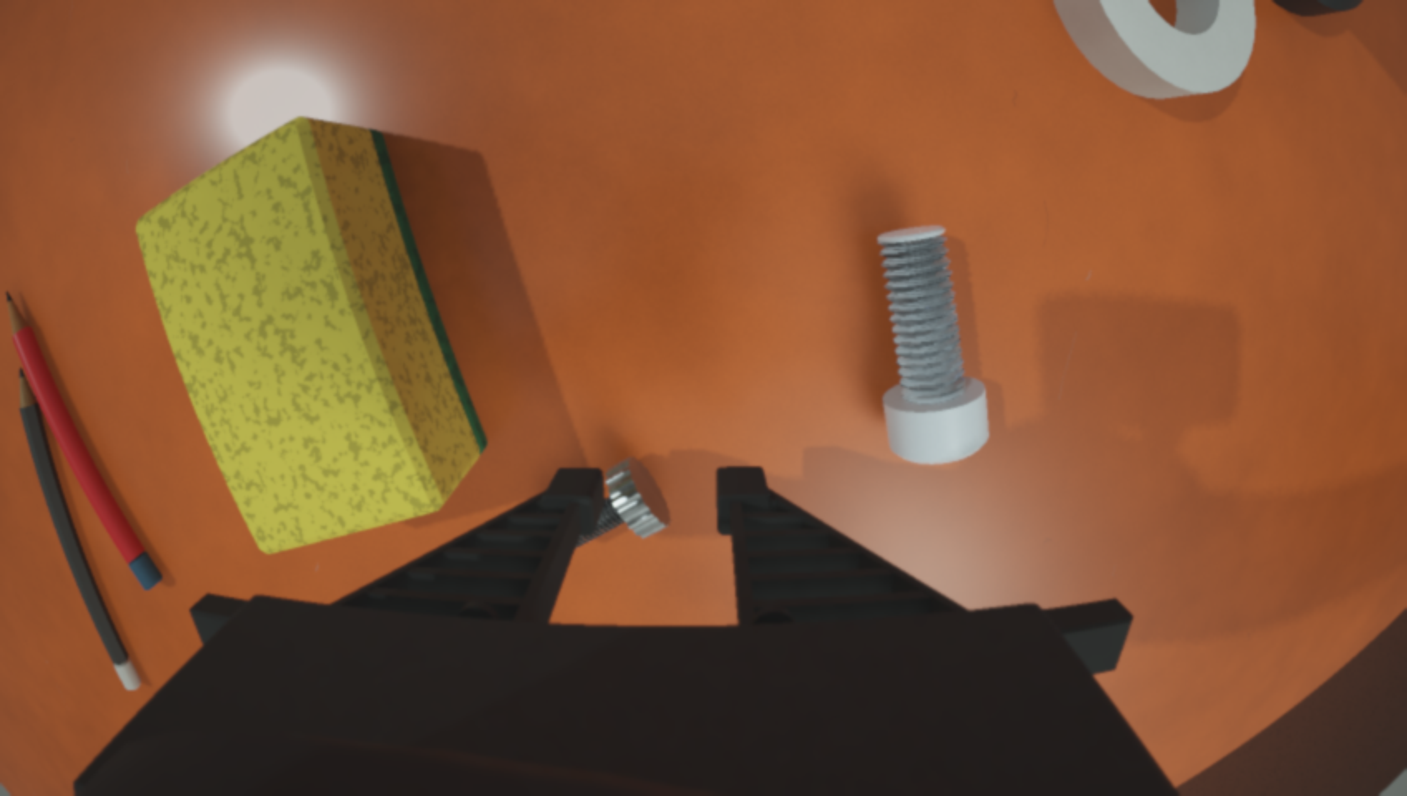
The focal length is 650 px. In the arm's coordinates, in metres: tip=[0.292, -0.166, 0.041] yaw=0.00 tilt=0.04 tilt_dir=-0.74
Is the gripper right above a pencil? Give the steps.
Pencil: at (72, 536)
Where the gripper would land: (664, 435)
Gap right in the picture ≈ -0.238 m
Gap up in the picture ≈ -0.039 m
Picture right, in the arm's axes = (cos(yaw), sin(yaw)) = (cos(0.00), sin(0.00)) = (1.000, 0.000)
Picture up, in the arm's axes = (-sin(yaw), cos(yaw)) = (0.000, 1.000)
Move = gap right × picture right + gap up × picture up = -0.238 × (1.000, 0.000) + (-0.039) × (0.000, 1.000) = (-0.238, -0.039) m
New position = tip + move = (0.292, -0.166) + (-0.238, -0.039) = (0.054, -0.205) m
Length of the move = √((-0.238)² + (-0.039)²) = 0.241 m
Lined up (within 0.02 m)? 0.241 ≥ 0.02, so no
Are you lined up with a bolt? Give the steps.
Bolt: at (631, 501)
Where the gripper would land: (664, 435)
Gap right in the picture ≈ -0.007 m
Gap up in the picture ≈ -0.009 m
Picture right, in the arm's axes = (cos(yaw), sin(yaw)) = (cos(0.00), sin(0.00)) = (1.000, 0.000)
Picture up, in the arm's axes = (-sin(yaw), cos(yaw)) = (0.000, 1.000)
Move = gap right × picture right + gap up × picture up = -0.007 × (1.000, 0.000) + (-0.009) × (0.000, 1.000) = (-0.007, -0.009) m
New position = tip + move = (0.292, -0.166) + (-0.007, -0.009) = (0.285, -0.175) m
Length of the move = √((-0.007)² + (-0.009)²) = 0.011 m
Lined up (within 0.02 m)? 0.011 < 0.02, so yes
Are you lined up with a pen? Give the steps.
Pen: at (78, 451)
Where the gripper would land: (664, 435)
Gap right in the picture ≈ -0.210 m
Gap up in the picture ≈ -0.003 m
Picture right, in the arm's axes = (cos(yaw), sin(yaw)) = (cos(0.00), sin(0.00)) = (1.000, 0.000)
Picture up, in the arm's axes = (-sin(yaw), cos(yaw)) = (0.000, 1.000)
Move = gap right × picture right + gap up × picture up = -0.210 × (1.000, 0.000) + (-0.003) × (0.000, 1.000) = (-0.210, -0.003) m
New position = tip + move = (0.292, -0.166) + (-0.210, -0.003) = (0.082, -0.169) m
Length of the move = √((-0.210)² + (-0.003)²) = 0.210 m
Lined up (within 0.02 m)? 0.210 ≥ 0.02, so no
